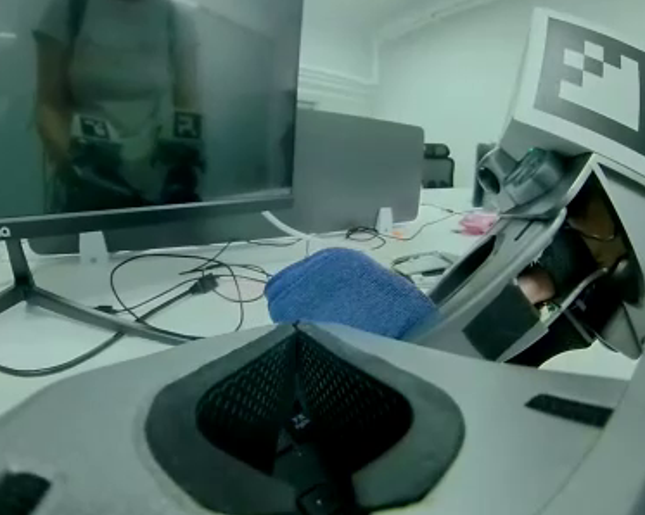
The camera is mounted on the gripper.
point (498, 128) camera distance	91.5 inches
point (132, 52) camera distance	5.3 inches
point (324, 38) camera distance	103.6 inches
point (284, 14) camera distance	8.4 inches
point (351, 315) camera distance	5.4 inches
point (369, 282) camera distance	5.7 inches
